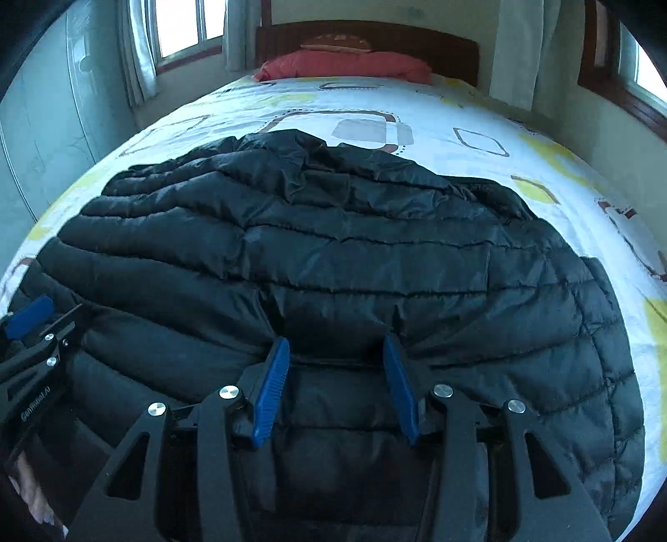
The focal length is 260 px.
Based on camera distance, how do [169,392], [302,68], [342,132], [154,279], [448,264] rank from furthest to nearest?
1. [302,68]
2. [342,132]
3. [448,264]
4. [154,279]
5. [169,392]

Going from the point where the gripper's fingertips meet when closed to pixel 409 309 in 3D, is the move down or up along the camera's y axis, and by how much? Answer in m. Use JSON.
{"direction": "up", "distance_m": 0.022}

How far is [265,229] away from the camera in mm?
137

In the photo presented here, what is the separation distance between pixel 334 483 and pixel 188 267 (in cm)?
12.2

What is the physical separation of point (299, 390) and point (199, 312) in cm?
5.9

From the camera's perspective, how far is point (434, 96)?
655 millimetres

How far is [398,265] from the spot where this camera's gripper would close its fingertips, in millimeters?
54

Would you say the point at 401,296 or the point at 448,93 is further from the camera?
the point at 448,93

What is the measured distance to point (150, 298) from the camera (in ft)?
0.345

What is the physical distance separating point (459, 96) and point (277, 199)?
1.068 metres

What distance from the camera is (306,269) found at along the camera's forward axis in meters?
0.128

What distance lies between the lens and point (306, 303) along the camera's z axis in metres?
0.119

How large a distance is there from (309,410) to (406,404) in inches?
1.72

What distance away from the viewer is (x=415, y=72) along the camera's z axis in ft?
2.793

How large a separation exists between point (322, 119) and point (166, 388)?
1.539ft

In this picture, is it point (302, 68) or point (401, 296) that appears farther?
point (302, 68)

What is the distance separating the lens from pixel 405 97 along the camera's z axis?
577 millimetres

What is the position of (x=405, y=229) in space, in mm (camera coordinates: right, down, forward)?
(42, -31, 154)

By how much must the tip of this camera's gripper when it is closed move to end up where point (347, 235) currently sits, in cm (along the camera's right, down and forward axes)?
(0.5, -6.2, 1.7)

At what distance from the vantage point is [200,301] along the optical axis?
0.109 meters

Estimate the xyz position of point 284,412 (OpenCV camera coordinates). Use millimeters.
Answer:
(-22, 55, 96)

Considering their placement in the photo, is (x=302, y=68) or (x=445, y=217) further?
(x=302, y=68)

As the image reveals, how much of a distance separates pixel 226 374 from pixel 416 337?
0.286 feet

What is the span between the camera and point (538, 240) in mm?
152

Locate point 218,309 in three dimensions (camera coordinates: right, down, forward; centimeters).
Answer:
(-5.5, 1.4, 10.9)

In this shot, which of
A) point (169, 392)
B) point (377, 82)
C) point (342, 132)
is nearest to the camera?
point (169, 392)

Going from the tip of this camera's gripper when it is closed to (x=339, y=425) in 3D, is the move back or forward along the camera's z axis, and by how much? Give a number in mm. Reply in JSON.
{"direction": "back", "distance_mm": 36}
